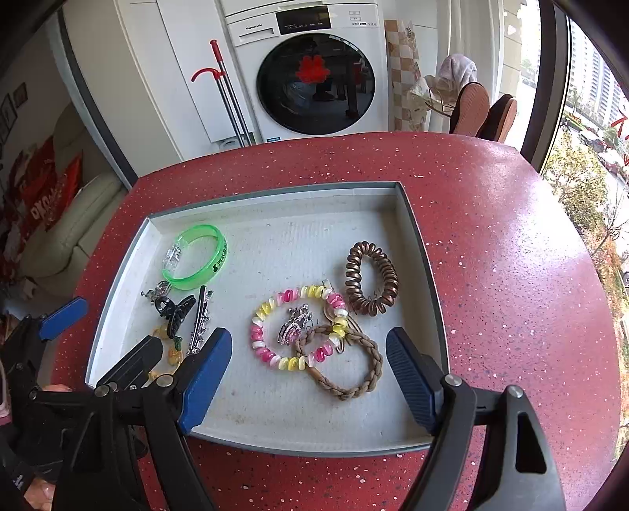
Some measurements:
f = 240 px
Compute the depth of point (244, 161) in camera coordinates.
Somewhere near 34.0 centimetres.
Compute the depth of point (458, 189) in camera coordinates.
Somewhere near 23.7 centimetres.
Compute the depth of point (125, 404) in camera coordinates.
Somewhere near 5.7 centimetres.
Compute the depth of point (330, 143) in camera coordinates.
Somewhere near 33.0 centimetres.
Compute the depth of point (337, 224) in camera coordinates.
Somewhere near 22.9 centimetres.
Compute the depth of point (419, 312) in camera coordinates.
Somewhere near 16.0 centimetres.
What's the range from the camera to point (338, 441)?
It's 12.8 centimetres away.
